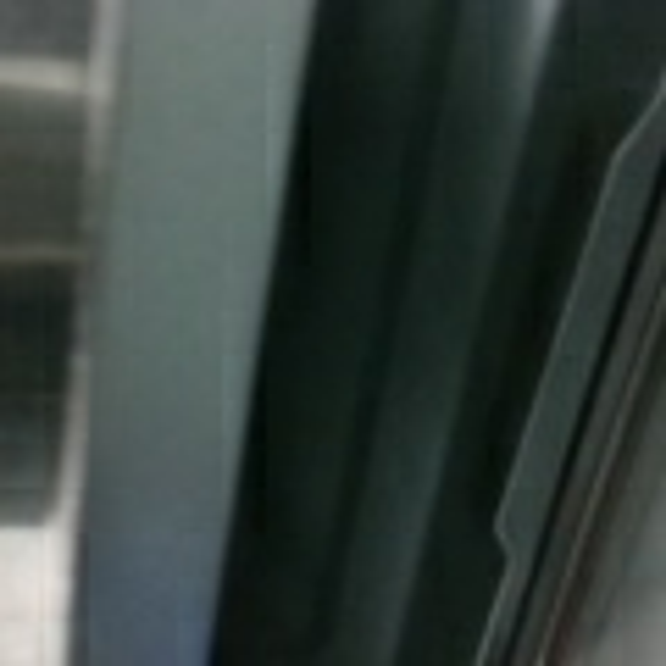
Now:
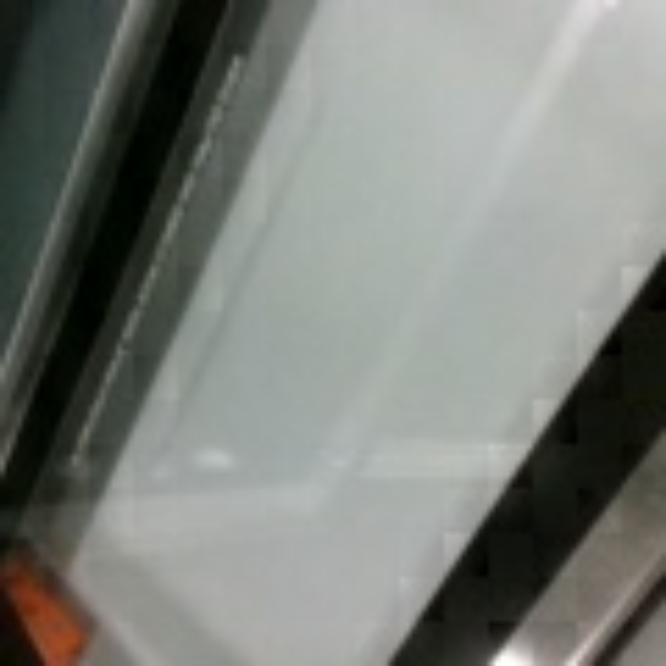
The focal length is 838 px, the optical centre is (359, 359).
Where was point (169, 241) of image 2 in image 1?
out of view
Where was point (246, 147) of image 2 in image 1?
out of view
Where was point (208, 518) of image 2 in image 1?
out of view
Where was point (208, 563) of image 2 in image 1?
out of view
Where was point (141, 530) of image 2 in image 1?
out of view
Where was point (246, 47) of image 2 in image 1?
out of view
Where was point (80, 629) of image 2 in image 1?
out of view
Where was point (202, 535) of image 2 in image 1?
out of view
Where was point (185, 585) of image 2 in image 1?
out of view
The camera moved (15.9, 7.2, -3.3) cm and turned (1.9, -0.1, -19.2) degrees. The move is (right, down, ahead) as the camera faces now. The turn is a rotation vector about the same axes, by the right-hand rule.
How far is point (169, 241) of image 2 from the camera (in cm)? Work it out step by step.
Match in image 1: out of view, so can't triangulate
Depth by eye: about 26.6 cm
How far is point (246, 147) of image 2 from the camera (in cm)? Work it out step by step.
Match in image 1: out of view, so can't triangulate
Depth by eye: about 24.7 cm
